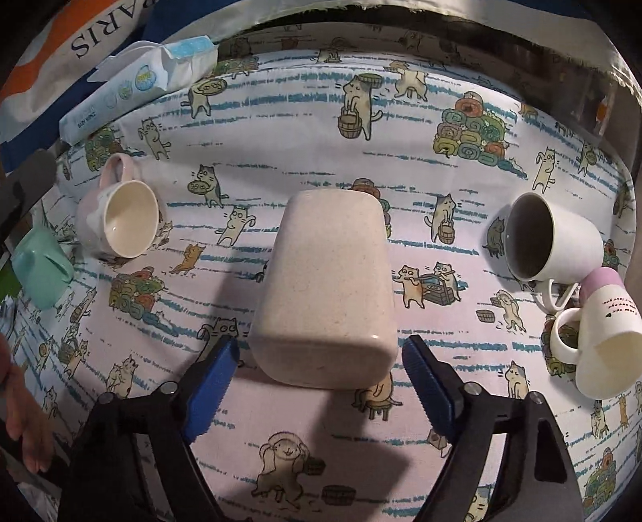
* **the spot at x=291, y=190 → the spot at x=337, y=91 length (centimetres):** 10.1
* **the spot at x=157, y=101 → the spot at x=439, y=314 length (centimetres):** 30.6
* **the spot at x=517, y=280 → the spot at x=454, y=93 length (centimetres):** 17.9
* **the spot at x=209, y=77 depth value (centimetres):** 20.2
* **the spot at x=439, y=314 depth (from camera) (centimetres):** 16.4
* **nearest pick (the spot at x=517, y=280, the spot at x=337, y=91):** spot at x=337, y=91
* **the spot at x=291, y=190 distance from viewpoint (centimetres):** 22.0
